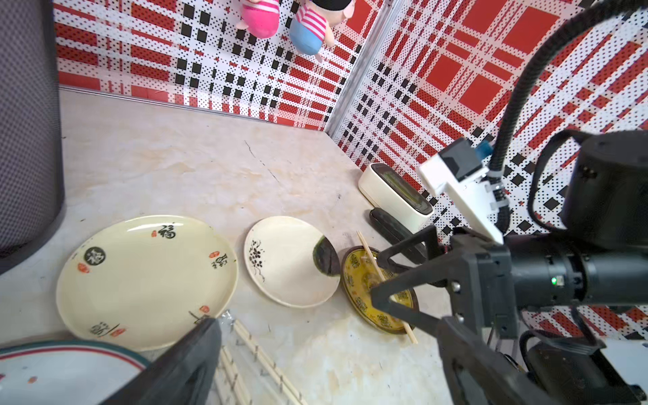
the bare chopstick @ (370, 254) depth value (millimeters): 415
the round yellow patterned dish @ (361, 302) z distance from camera (millimeters): 353
real distance the point at (374, 35) to the bare chopstick @ (370, 254) (millimeters): 659
range to the point at (321, 152) (millimeters): 692
the point at (305, 261) depth value (millimeters): 360
